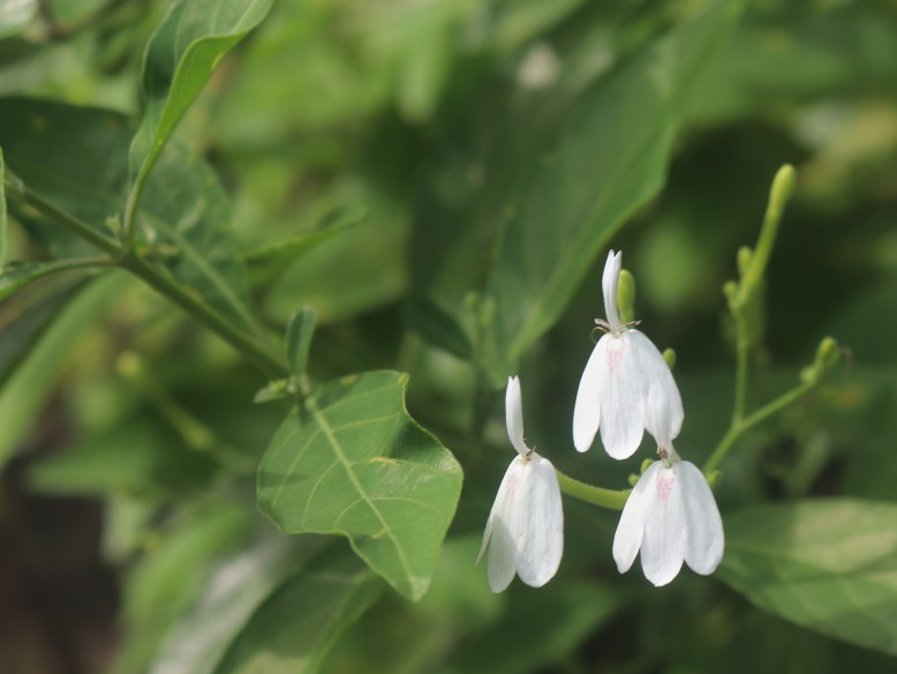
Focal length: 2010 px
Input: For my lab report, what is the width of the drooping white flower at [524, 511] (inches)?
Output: Roughly 0.3in.
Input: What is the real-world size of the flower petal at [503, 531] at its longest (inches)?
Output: Roughly 0.7in.
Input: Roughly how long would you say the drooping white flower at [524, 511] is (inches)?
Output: Roughly 1.0in.
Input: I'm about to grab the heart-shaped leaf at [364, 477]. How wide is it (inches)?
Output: Roughly 1.0in.
